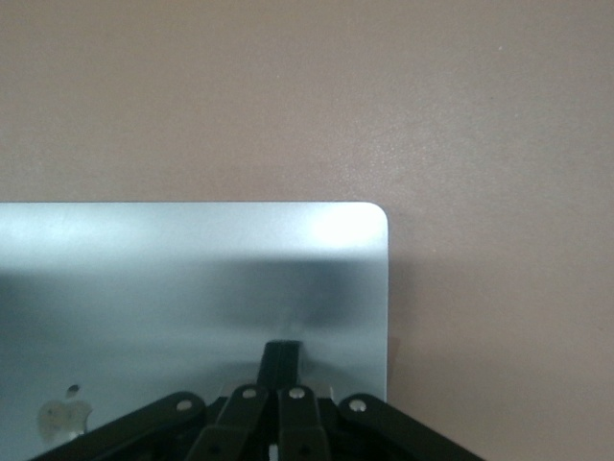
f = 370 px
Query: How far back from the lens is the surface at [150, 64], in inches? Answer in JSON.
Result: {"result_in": 7.2}
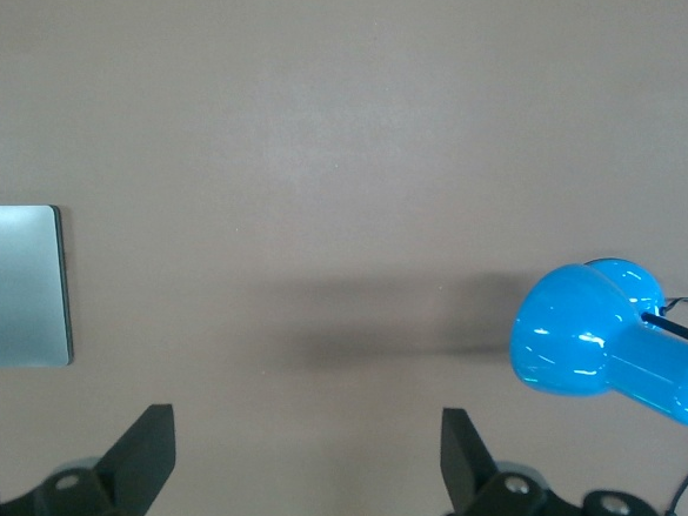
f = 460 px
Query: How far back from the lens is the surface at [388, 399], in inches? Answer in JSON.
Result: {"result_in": 23.8}
